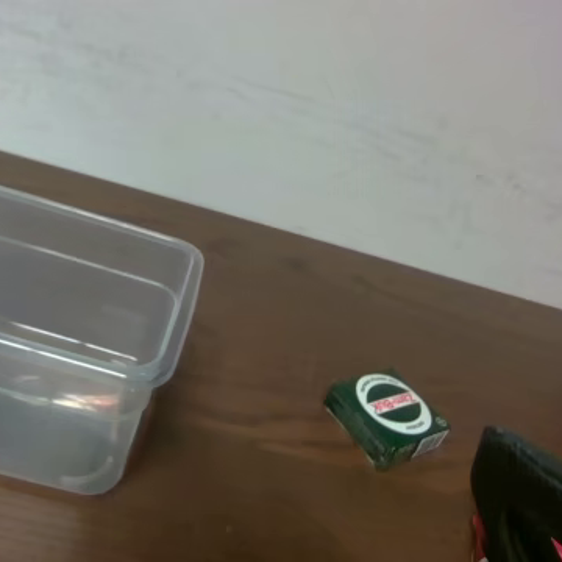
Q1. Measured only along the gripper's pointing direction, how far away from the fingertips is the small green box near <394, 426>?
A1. 19.3 centimeters

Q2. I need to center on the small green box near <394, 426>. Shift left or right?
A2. right

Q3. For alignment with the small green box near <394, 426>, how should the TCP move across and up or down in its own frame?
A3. right by 11.3 centimeters and down by 15.8 centimeters

